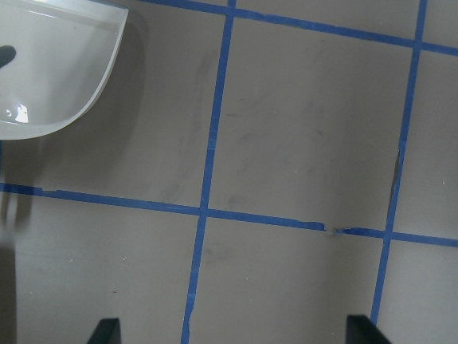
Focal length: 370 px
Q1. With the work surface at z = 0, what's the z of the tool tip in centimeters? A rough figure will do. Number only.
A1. 29

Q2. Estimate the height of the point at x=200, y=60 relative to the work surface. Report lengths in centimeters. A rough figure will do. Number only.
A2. 0

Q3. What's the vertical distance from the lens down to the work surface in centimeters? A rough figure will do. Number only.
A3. 44

